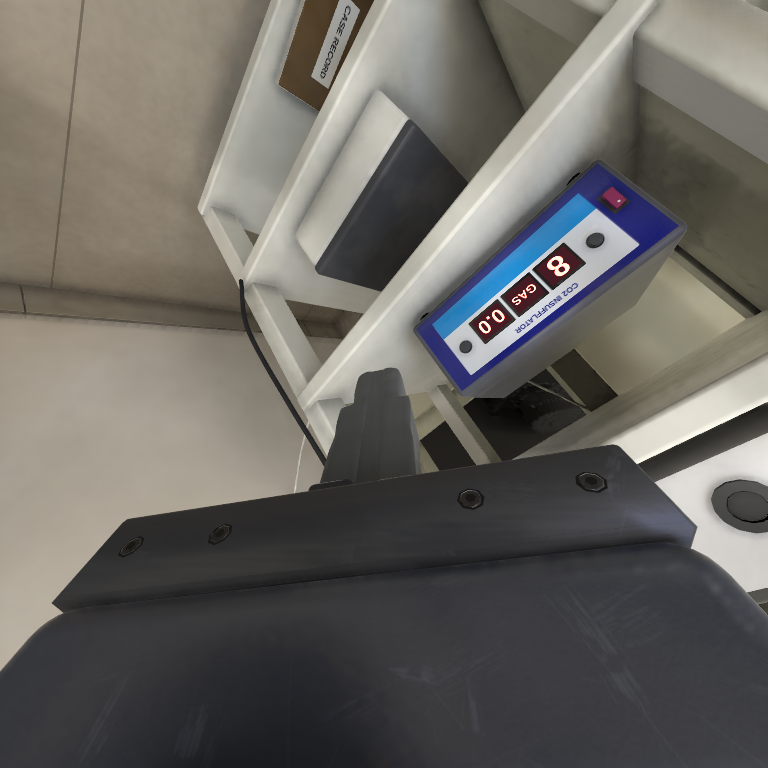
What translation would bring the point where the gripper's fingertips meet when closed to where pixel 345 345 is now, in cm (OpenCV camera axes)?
(-5.4, -5.7, 30.3)

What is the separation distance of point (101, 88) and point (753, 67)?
0.88 metres

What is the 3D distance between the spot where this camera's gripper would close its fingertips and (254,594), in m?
0.11

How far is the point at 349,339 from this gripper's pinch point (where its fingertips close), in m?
0.31

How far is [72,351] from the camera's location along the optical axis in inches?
28.78

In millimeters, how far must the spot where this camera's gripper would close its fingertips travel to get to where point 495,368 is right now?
286

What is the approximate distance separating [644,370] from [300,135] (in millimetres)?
1006

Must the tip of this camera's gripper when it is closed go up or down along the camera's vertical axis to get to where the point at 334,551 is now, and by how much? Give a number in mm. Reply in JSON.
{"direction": "down", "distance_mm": 27}

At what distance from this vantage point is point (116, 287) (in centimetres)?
86.2

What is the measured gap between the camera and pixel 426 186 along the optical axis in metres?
0.51

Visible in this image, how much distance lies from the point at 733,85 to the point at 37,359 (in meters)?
1.09

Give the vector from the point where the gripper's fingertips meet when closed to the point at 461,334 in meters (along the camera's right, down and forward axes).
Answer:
(0.103, -0.067, 0.271)

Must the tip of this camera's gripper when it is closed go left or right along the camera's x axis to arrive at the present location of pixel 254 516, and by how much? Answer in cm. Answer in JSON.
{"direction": "left", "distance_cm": 2.7}

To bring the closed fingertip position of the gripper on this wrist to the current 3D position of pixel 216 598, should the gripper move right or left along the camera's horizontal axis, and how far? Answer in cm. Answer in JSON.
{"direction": "left", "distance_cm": 2.7}

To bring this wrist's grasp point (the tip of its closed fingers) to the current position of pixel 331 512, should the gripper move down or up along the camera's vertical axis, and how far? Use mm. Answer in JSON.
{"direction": "down", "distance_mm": 24}

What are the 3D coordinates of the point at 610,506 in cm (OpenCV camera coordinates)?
(3.6, 1.9, 5.1)

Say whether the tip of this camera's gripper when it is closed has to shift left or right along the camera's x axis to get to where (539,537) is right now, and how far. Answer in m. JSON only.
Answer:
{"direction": "right", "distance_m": 0.024}

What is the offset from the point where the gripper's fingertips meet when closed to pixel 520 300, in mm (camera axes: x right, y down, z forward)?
(166, -103, 235)

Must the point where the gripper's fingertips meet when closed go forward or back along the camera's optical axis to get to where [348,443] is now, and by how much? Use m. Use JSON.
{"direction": "back", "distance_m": 0.052}

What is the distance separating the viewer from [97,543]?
56.1 cm
